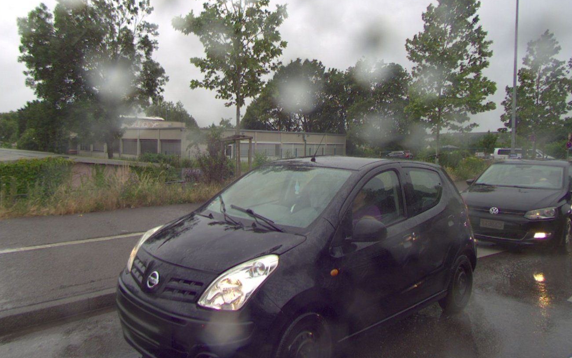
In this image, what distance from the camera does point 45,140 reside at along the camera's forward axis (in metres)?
48.4

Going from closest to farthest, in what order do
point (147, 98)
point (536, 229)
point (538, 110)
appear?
point (536, 229), point (538, 110), point (147, 98)

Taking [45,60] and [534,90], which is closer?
[45,60]

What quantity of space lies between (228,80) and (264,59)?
4.51ft

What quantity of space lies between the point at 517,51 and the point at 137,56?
96.1 ft

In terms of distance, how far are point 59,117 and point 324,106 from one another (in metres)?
48.1

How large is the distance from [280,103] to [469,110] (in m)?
60.3

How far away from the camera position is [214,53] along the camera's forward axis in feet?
38.4

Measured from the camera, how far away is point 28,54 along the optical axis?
29786 mm

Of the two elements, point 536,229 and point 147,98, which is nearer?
point 536,229

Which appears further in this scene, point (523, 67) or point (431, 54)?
point (523, 67)

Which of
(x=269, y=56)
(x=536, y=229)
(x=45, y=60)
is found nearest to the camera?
(x=536, y=229)

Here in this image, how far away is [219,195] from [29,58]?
3106 centimetres

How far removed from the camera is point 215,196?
3.90 metres

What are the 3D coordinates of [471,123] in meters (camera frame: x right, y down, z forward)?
(8.18, -2.45, 20.68)

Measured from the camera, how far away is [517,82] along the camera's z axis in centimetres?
2528

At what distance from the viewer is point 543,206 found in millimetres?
7189

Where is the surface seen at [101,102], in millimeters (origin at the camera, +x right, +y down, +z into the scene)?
(-13831, -5475, 30967)

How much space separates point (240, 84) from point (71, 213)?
6844mm

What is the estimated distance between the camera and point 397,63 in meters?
65.9

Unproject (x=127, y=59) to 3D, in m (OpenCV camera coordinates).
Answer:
(-12.79, -9.20, 33.22)

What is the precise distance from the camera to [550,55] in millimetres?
28667

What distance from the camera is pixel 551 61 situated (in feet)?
96.8
